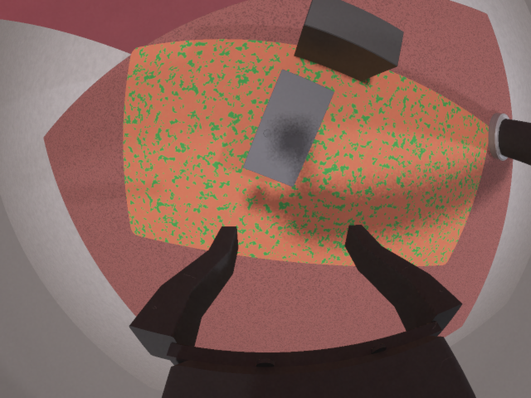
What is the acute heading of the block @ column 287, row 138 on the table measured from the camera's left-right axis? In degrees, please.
approx. 69 deg

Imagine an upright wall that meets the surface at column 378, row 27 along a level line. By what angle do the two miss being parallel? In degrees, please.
approx. 90 deg

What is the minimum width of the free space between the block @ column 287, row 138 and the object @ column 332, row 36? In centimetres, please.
approx. 3 centimeters

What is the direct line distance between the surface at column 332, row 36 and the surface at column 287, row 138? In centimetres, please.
approx. 11 centimeters

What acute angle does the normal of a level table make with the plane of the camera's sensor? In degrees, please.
approx. 70 deg

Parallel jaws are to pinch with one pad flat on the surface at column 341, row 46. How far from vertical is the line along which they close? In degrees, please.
approx. 90 deg

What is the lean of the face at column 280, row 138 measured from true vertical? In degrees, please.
approx. 90 deg

